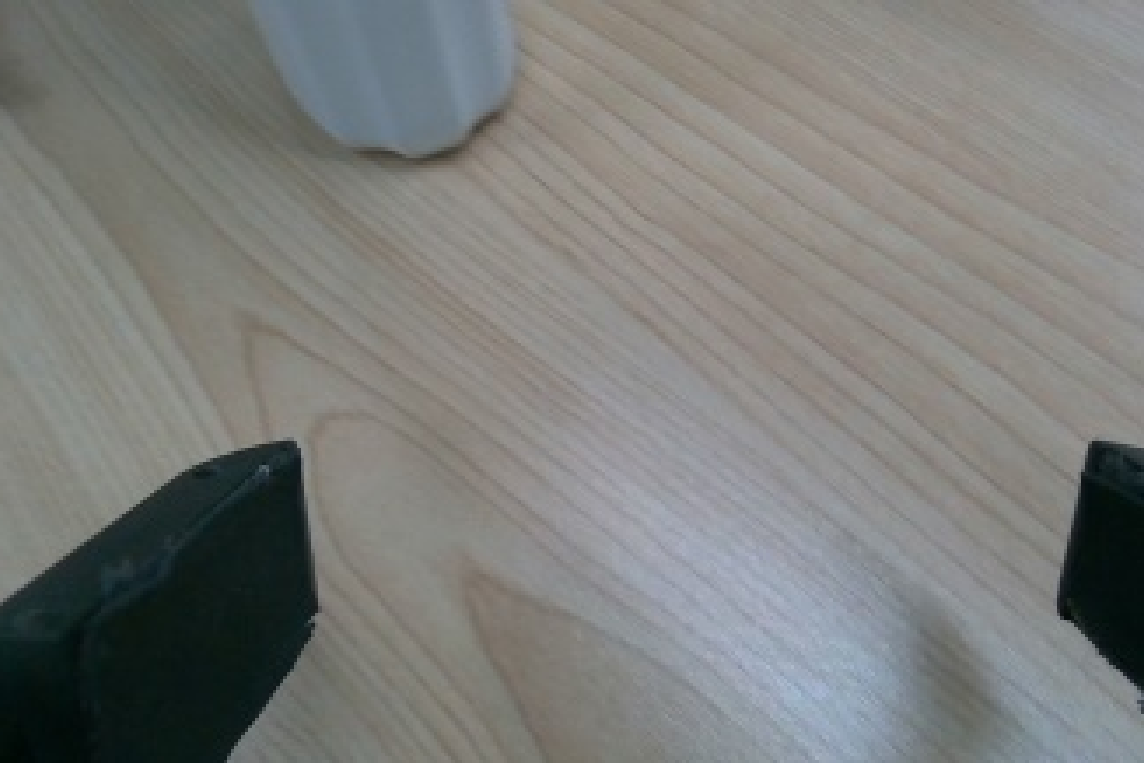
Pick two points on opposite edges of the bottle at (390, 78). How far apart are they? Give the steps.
Actual span ≈ 4.8 cm
Endpoints: (285, 78), (512, 78)
Span in the image = 512 − 285 = 227 px
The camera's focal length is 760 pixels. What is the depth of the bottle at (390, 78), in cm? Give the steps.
Distance = focal length × actual span ÷ span in the image = 760 × 4.8 ÷ 227 = 16.1 cm
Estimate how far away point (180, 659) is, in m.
0.06
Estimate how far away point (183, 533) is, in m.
0.06
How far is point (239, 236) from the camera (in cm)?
16.2
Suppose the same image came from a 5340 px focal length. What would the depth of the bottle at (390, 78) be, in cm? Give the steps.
Distance = focal length × actual span ÷ span in the image = 5340 × 4.8 ÷ 227 = 112.9 cm
